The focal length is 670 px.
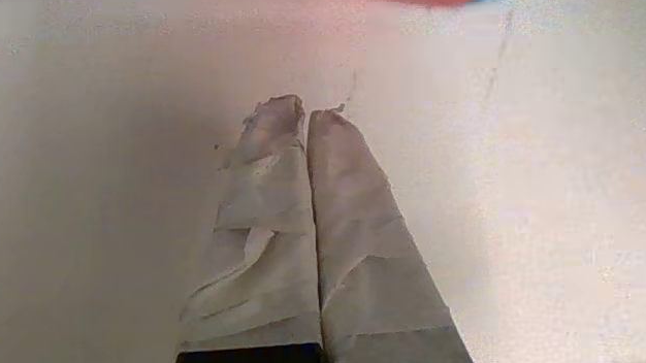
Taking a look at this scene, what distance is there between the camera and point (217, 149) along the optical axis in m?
0.149

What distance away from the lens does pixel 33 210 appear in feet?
0.444

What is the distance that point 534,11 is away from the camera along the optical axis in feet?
0.591

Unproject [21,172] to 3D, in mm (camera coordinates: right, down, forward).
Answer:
(-64, -2, 136)

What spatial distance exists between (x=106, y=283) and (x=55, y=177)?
2.5 centimetres

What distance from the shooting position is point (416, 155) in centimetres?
16.3

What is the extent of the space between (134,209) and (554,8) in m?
0.120

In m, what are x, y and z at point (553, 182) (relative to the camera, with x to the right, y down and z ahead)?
(0.055, 0.000, 0.172)

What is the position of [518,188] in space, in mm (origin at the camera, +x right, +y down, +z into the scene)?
(46, 1, 169)

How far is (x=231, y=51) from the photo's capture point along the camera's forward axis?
6.08 inches

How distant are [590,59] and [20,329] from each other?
153 mm

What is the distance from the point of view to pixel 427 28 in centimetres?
17.0

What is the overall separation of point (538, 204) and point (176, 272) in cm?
8.8

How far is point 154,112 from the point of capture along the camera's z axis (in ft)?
0.481

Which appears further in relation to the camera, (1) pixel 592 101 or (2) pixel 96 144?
(1) pixel 592 101

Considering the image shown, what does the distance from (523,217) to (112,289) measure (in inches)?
3.82

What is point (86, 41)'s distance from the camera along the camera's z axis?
0.145 m

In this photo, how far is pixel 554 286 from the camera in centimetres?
16.7

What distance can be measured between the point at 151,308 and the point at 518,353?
0.275 feet

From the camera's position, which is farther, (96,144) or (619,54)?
(619,54)
